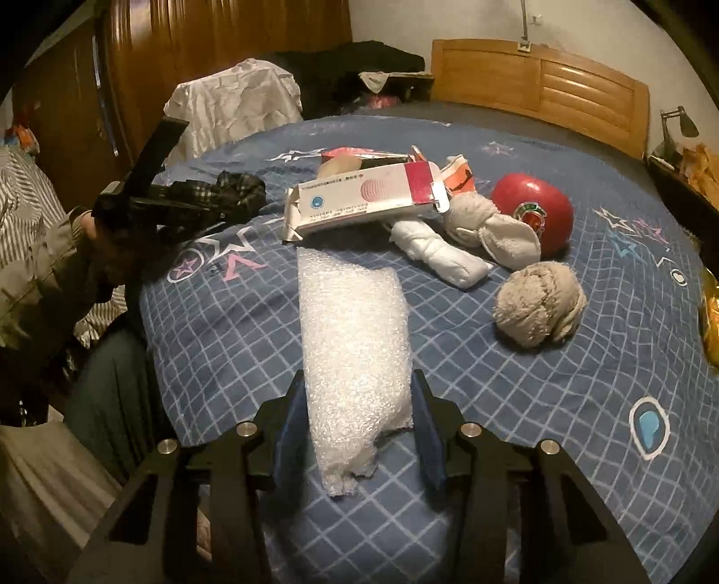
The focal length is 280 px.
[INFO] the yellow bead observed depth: Not visible.
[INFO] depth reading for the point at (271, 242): 24.6 centimeters.
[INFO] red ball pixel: (535, 211)
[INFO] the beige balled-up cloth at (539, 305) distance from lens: 12.5 centimeters.
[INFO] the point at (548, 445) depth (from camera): 6.2 centimeters.
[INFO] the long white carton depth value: 21.9 centimeters.
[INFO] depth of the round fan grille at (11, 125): Not visible.
